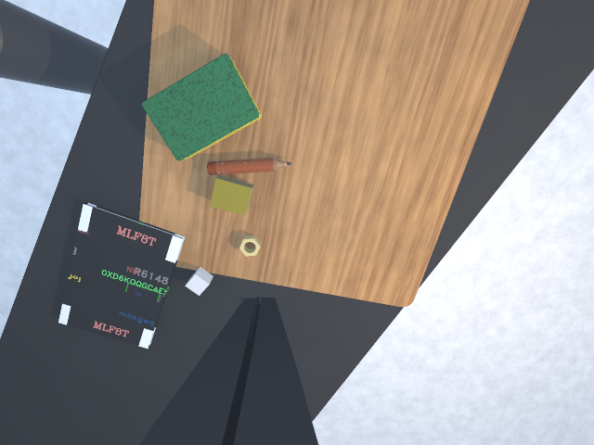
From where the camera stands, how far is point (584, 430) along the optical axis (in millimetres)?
1635

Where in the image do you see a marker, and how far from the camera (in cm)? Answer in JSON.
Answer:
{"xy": [245, 166], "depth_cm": 37.1}

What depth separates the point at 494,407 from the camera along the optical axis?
155.9cm

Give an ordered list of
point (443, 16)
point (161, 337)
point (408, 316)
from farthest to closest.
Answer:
point (408, 316) > point (161, 337) > point (443, 16)

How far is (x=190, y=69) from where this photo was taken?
0.35 metres

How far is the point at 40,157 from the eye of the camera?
1.10m

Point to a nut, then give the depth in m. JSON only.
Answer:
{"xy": [246, 249], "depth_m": 0.416}

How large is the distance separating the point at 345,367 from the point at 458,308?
43.66 inches

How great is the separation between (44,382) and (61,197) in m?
0.33

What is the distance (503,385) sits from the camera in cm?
151.4

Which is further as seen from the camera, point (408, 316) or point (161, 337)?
point (408, 316)

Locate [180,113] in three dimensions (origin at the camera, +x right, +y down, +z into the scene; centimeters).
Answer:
(-13.1, -12.3, 32.9)

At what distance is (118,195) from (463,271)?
4.482 feet

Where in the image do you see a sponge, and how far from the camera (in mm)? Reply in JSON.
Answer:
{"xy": [202, 108], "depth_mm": 328}

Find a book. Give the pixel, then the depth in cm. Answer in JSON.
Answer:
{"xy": [119, 275], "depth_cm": 41.9}

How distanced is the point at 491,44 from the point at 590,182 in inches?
50.82

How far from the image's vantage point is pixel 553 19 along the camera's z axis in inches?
13.79

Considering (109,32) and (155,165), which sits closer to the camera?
(155,165)

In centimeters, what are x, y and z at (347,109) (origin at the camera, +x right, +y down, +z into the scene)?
(6.4, -14.3, 37.2)

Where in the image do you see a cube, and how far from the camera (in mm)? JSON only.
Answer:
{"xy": [200, 281], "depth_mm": 410}

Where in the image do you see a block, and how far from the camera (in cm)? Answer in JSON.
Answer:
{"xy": [231, 195], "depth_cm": 37.5}

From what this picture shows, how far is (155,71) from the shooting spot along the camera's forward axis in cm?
35.1

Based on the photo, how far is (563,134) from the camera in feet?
3.74
